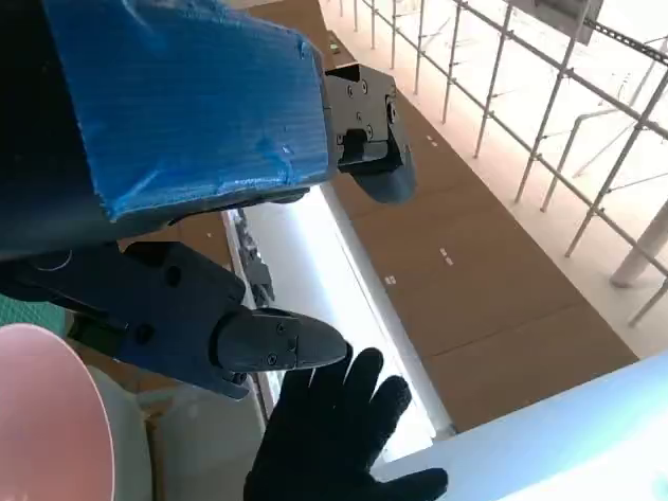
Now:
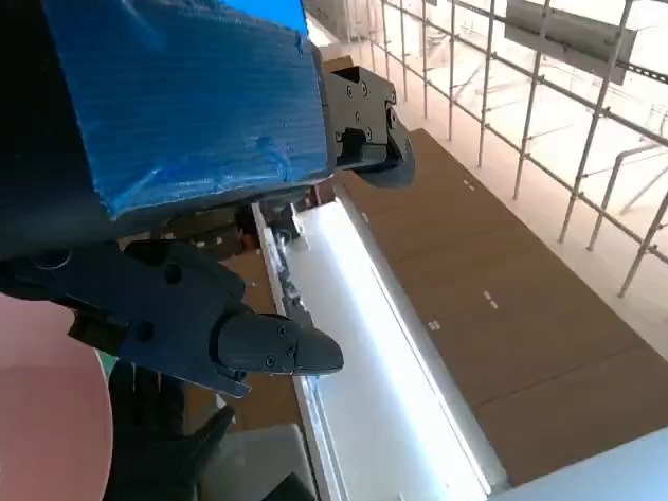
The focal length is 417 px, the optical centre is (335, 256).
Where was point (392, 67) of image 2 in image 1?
[360, 10]
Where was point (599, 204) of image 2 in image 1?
[555, 166]
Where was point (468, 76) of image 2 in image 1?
[438, 27]
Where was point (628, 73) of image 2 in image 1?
[594, 33]
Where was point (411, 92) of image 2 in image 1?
[379, 40]
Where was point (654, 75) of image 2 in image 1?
[619, 37]
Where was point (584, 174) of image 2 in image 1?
[544, 135]
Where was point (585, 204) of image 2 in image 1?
[542, 166]
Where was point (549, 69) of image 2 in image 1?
[519, 24]
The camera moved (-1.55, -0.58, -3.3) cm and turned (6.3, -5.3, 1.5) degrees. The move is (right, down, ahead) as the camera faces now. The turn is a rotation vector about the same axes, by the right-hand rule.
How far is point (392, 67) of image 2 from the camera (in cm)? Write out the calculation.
Same point in image 1: (360, 10)
Lens distortion: small
Corrected for the turn = (360, 10) rotated by (-6.3, 5.3, -1.5) degrees = (391, 65)
Parallax in y = 65 - 67 = -2 px, too small to triangulate
Estimated depth ~ 474.9 cm
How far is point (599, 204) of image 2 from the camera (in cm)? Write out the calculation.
Same point in image 1: (555, 166)
Lens distortion: small
Corrected for the turn = (555, 166) rotated by (-6.3, 5.3, -1.5) degrees = (600, 203)
Parallax in x = 600 - 599 = 1 px, too small to triangulate
Estimated depth ~ 275.5 cm
